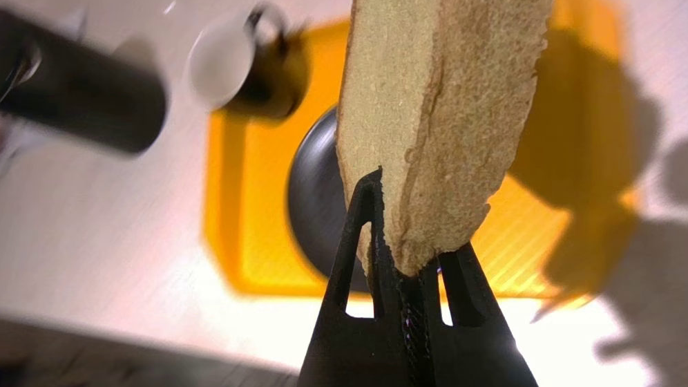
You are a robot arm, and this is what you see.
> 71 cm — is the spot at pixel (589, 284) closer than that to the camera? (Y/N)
Y
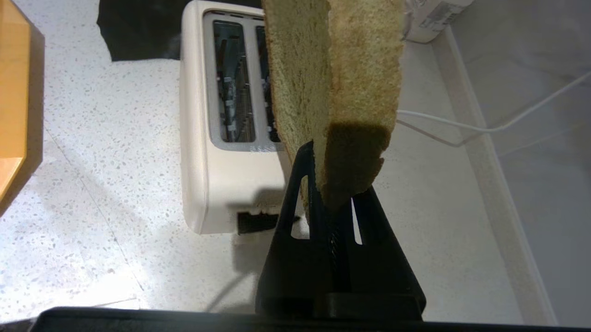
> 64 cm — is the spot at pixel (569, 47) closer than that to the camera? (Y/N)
Y
